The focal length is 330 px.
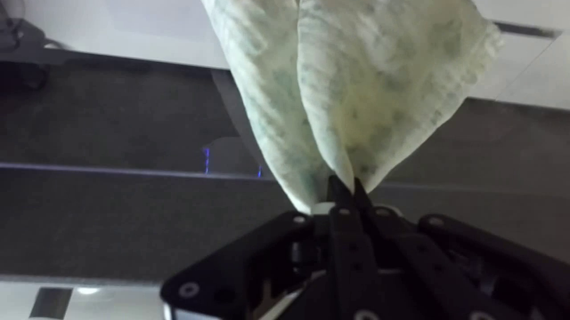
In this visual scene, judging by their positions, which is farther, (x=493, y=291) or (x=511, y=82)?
(x=511, y=82)

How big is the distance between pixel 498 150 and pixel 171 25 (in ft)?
2.188

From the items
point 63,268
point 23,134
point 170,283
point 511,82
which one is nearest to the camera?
point 170,283

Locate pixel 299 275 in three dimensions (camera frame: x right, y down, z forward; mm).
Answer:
(5, 43, 123)

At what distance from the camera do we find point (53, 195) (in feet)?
1.612

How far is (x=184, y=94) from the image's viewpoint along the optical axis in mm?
627

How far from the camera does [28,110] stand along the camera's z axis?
22.12 inches

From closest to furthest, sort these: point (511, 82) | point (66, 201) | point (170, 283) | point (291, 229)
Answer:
point (170, 283) < point (291, 229) < point (66, 201) < point (511, 82)

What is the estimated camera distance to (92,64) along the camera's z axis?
0.628 meters

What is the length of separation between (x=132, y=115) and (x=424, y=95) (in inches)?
21.49

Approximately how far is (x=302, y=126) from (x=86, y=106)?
0.560 metres

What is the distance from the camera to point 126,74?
2.071ft

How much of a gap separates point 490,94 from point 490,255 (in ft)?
2.400

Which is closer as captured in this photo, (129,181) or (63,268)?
(63,268)

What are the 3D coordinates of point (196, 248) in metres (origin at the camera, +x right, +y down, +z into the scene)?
(-0.133, 0.127, 0.480)

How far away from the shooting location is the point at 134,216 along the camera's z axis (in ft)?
1.610

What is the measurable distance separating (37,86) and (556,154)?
101.6 cm

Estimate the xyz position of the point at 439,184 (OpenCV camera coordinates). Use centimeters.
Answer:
(27.7, 4.1, 59.2)

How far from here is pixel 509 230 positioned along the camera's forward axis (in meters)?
0.564

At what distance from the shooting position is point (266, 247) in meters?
0.103

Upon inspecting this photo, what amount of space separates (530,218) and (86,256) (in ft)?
2.382

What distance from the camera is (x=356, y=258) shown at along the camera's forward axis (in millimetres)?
93

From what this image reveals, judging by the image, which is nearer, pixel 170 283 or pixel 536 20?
pixel 170 283
